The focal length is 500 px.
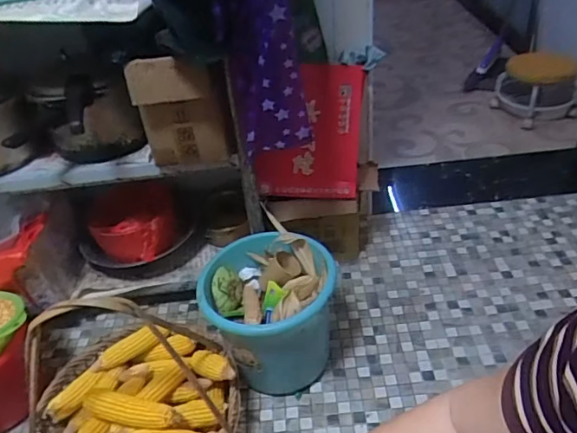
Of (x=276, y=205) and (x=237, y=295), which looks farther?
(x=276, y=205)

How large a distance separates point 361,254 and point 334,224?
114mm

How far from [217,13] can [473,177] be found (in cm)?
109.2

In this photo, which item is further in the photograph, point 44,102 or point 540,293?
point 540,293

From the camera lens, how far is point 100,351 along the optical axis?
1174mm

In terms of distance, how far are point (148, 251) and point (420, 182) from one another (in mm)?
881

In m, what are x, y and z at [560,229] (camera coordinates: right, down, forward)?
(0.746, 0.037, 1.381)

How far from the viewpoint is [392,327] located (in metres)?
1.25

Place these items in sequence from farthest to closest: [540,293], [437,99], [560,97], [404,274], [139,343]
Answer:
[437,99], [560,97], [404,274], [540,293], [139,343]

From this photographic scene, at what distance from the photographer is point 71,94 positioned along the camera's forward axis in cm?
100.8

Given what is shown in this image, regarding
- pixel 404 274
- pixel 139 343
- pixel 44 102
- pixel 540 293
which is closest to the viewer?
pixel 44 102

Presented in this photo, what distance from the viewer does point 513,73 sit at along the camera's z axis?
5.472ft

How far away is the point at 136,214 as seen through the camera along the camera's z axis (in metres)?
1.53

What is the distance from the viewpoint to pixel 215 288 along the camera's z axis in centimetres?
111.0

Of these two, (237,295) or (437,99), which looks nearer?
(237,295)

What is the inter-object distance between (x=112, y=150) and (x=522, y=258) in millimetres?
1066

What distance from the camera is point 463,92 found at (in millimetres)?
1852

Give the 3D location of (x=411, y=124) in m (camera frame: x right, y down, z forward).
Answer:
(0.447, -0.334, 1.824)

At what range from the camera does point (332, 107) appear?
121.7 cm

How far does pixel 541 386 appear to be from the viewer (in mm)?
326

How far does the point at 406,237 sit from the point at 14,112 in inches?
40.68

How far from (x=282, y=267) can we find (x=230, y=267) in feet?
0.45

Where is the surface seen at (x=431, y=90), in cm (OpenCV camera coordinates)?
(54.4, -48.1, 192.4)
